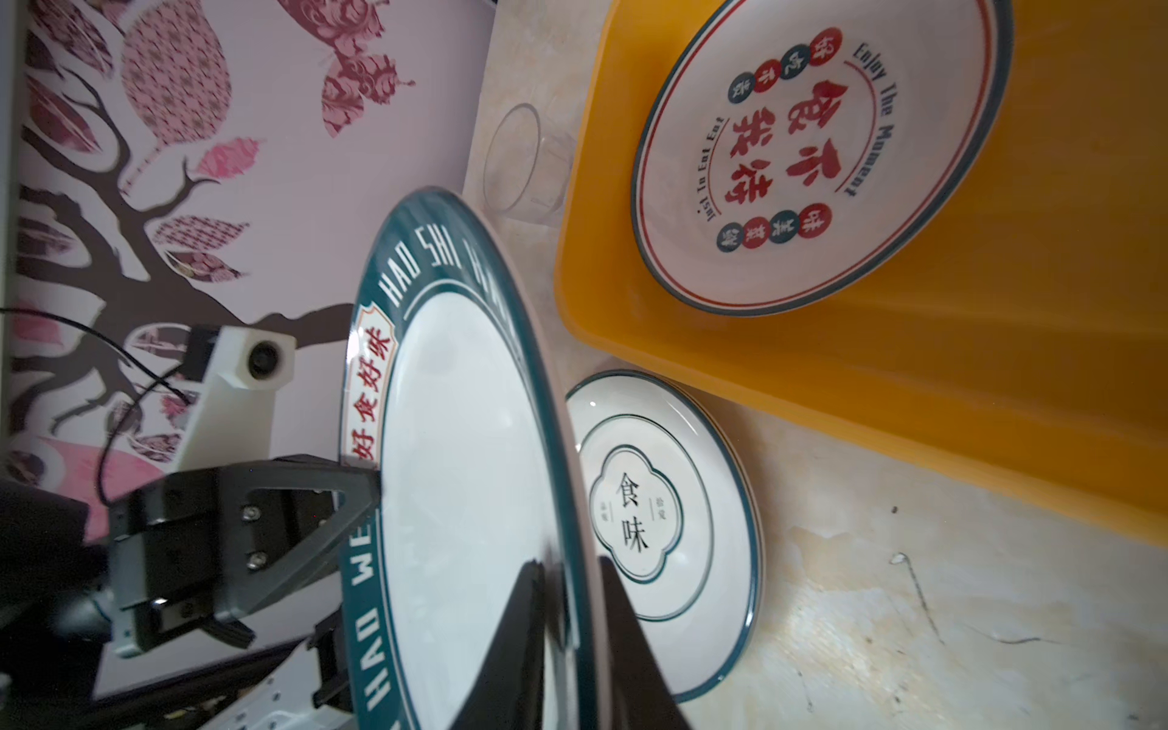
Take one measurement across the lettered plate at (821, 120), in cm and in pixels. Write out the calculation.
Physical span ≈ 18.9 cm
Edges: (637, 157), (974, 157)
Span in the image = 974 - 637 = 337 px
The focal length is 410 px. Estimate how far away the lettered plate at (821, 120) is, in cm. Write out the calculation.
Distance from the camera = focal length × physical span / span in the image = 410 × 18.9 / 337 = 23.0 cm
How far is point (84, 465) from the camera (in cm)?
47.8
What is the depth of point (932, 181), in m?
0.173
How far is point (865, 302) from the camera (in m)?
0.209
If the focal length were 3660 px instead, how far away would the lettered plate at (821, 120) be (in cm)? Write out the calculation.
Distance from the camera = focal length × physical span / span in the image = 3660 × 18.9 / 337 = 205.3 cm
